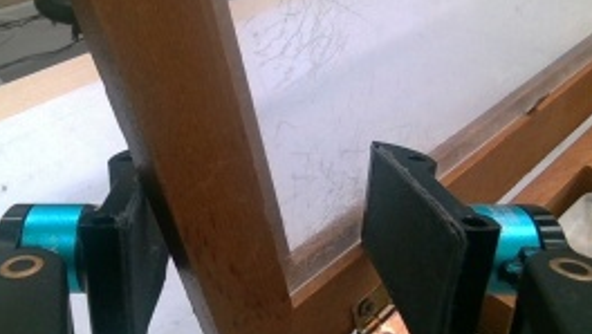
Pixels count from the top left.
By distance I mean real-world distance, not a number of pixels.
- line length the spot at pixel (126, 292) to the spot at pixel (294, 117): 4.4 centimetres
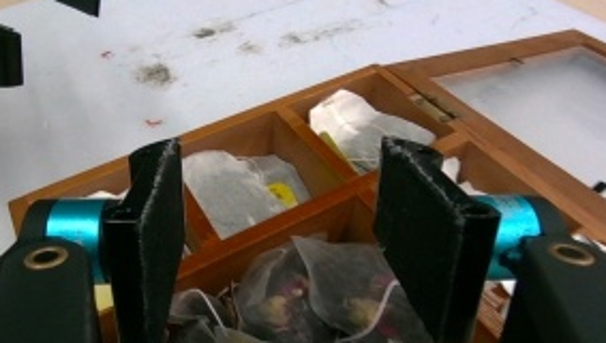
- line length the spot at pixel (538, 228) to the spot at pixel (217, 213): 13.7 centimetres
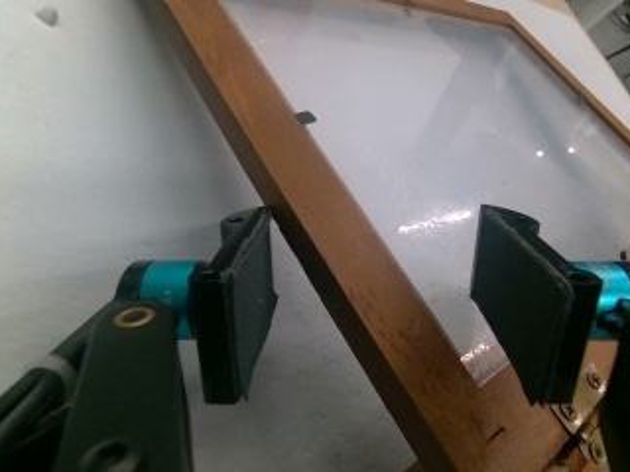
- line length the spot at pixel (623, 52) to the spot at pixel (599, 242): 364.7 centimetres
